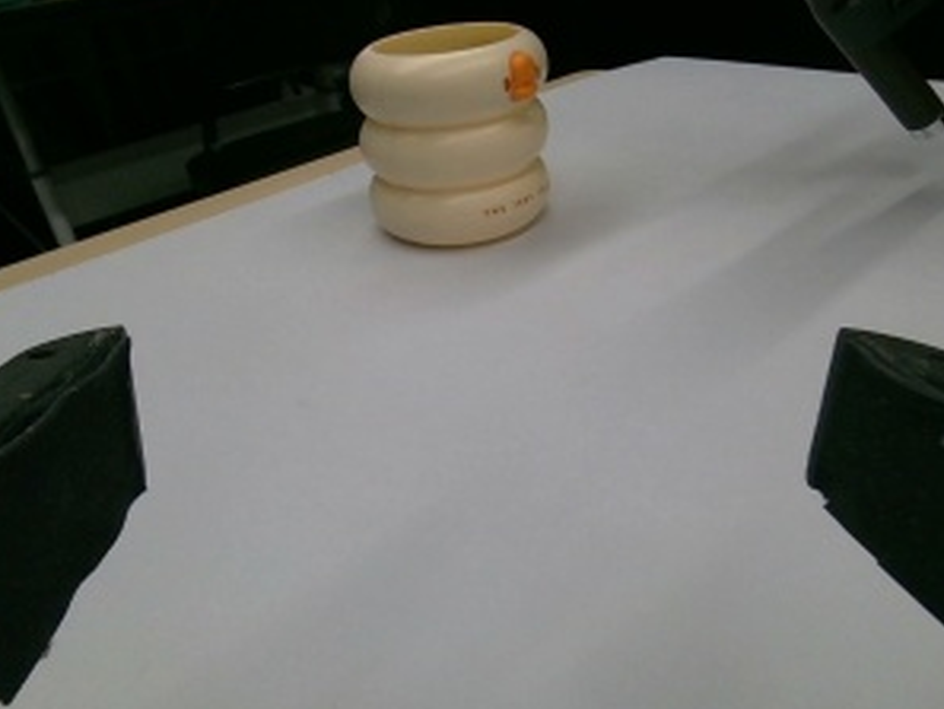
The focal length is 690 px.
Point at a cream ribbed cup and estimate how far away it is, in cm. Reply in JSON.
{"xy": [446, 81], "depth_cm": 32.5}
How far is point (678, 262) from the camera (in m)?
0.34
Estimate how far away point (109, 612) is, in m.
0.20
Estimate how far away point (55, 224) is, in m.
1.53
